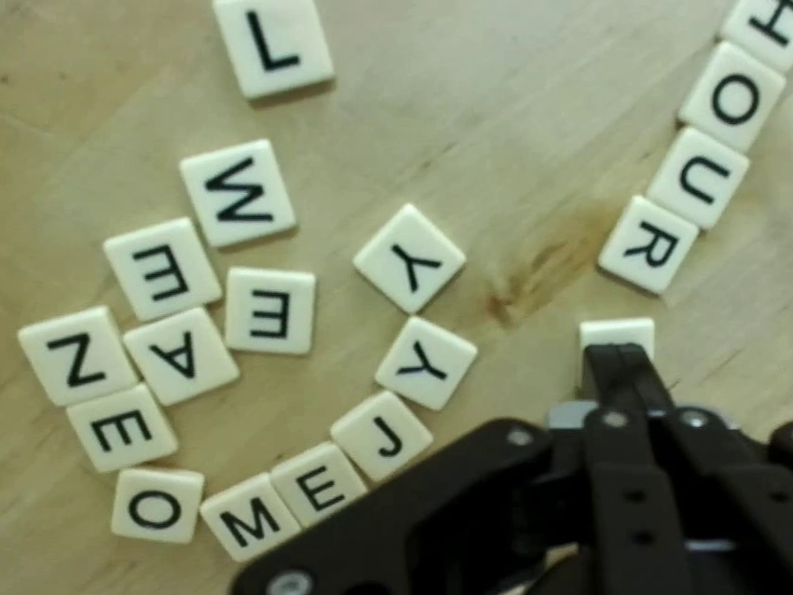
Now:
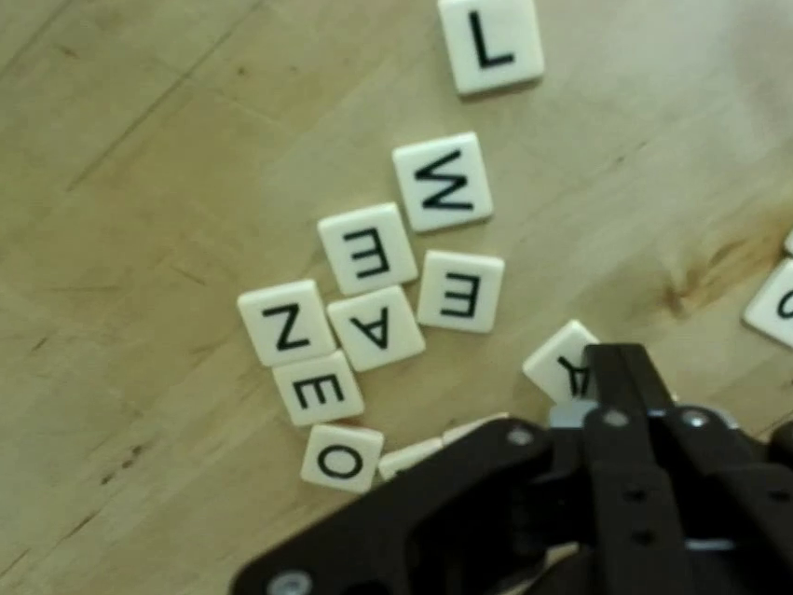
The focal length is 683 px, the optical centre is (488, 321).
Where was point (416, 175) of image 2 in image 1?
[206, 186]
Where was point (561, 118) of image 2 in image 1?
[360, 124]
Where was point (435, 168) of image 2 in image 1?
[227, 177]
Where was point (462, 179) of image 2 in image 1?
[258, 188]
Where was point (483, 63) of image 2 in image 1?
[267, 66]
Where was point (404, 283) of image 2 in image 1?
[208, 305]
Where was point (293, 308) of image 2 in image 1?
[82, 338]
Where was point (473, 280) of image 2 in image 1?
[282, 297]
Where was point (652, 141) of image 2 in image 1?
[457, 145]
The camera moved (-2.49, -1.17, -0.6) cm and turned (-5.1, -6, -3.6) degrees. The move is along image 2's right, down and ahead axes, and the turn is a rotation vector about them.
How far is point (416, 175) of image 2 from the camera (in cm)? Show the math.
In image 1: (206, 186)
Lens distortion: small
Without the rotation = (206, 186) rotated by (5.1, 6, 3.6) degrees = (292, 113)
Disparity in x = 292 − 416 = -124 px
Pixels from centre = 292 − 488 = -196 px
Depth = (focal length × move right − pixels from centre × move ahead) ÷ disparity = (683 × (-2.49) − (-196) × (-0.6)) ÷ (-124) = (-1700.67 − 117.6) ÷ (-124) = -1818.27 ÷ (-124) = 14.7 cm
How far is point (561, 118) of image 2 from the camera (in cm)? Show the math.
In image 1: (360, 124)
Lens distortion: small
Without the rotation = (360, 124) rotated by (5.1, 6, 3.6) degrees = (445, 54)
Disparity in x = 445 − 561 = -116 px
Pixels from centre = 445 − 488 = -43 px
Depth = (focal length × move right − pixels from centre × move ahead) ÷ disparity = (683 × (-2.49) − (-43) × (-0.6)) ÷ (-116) = (-1700.67 − 25.8) ÷ (-116) = -1726.47 ÷ (-116) = 14.9 cm
